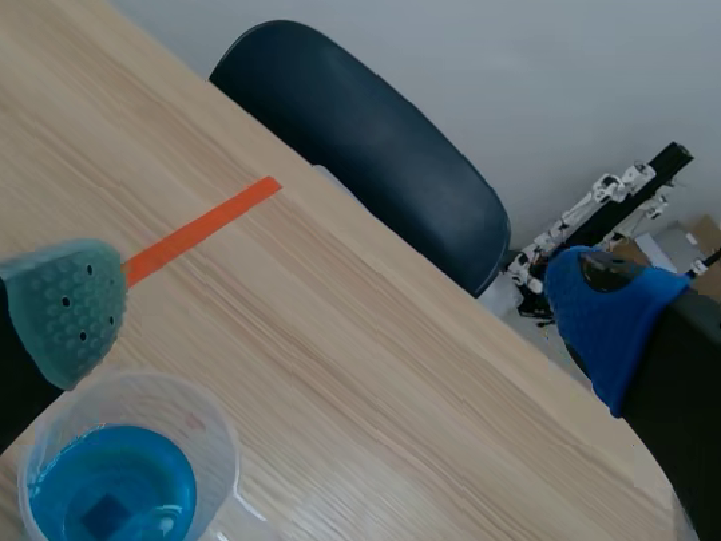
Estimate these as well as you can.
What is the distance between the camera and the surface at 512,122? 1486 mm.
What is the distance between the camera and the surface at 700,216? 2066 mm.
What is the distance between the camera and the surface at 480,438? 467 mm.
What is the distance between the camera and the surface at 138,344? 370 mm.
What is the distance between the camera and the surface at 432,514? 398 mm.
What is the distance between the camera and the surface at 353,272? 520 mm.
